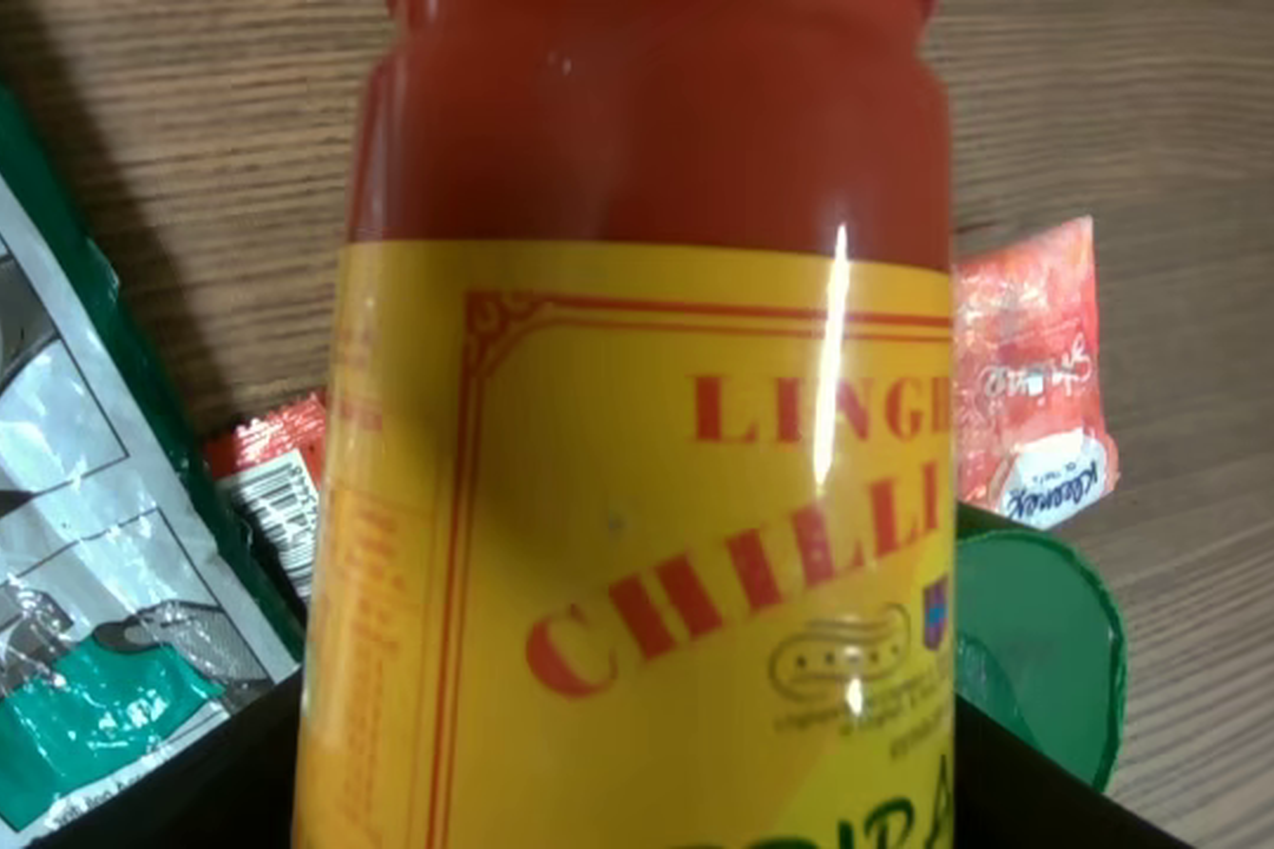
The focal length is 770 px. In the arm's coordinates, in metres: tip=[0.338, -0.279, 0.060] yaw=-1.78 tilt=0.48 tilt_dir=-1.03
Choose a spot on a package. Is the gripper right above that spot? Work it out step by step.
Package: at (76, 628)
Spot straight below the gripper: (482, 541)
Gap right in the picture ≈ -0.072 m
Gap up in the picture ≈ -0.004 m
Picture right, in the arm's axes = (cos(yaw), sin(yaw)) = (cos(-1.78), sin(-1.78)) = (-0.208, -0.978)
Picture up, in the arm's axes = (-sin(yaw), cos(yaw)) = (0.978, -0.208)
Move = gap right × picture right + gap up × picture up = -0.072 × (-0.208, -0.978) + (-0.004) × (0.978, -0.208) = (0.011, 0.071) m
New position = tip + move = (0.338, -0.279) + (0.011, 0.071) = (0.349, -0.208) m
Length of the move = √(0.011² + 0.071²) = 0.072 m
Lined up (within 0.02 m)? 0.072 ≥ 0.02, so no
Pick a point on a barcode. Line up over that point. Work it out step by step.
Barcode: at (270, 491)
Spot straight below the gripper: (482, 541)
Gap right in the picture ≈ -0.041 m
Gap up in the picture ≈ 0.015 m
Picture right, in the arm's axes = (cos(yaw), sin(yaw)) = (cos(-1.78), sin(-1.78)) = (-0.208, -0.978)
Picture up, in the arm's axes = (-sin(yaw), cos(yaw)) = (0.978, -0.208)
Move = gap right × picture right + gap up × picture up = -0.041 × (-0.208, -0.978) + 0.015 × (0.978, -0.208) = (0.023, 0.037) m
New position = tip + move = (0.338, -0.279) + (0.023, 0.037) = (0.361, -0.242) m
Length of the move = √(0.023² + 0.037²) = 0.044 m
Lined up to begin with (within 0.02 m)? 0.044 ≥ 0.02, so no
